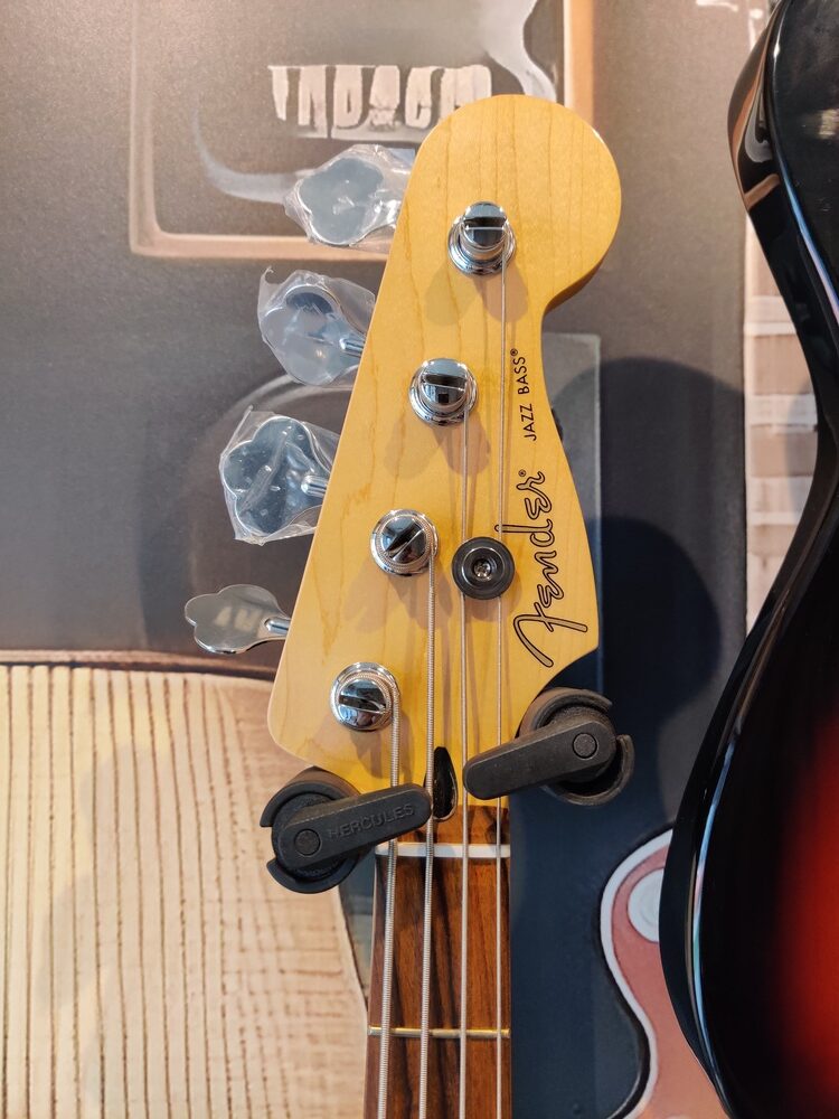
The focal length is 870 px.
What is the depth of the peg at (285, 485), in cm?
27.7
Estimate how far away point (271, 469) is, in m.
0.272
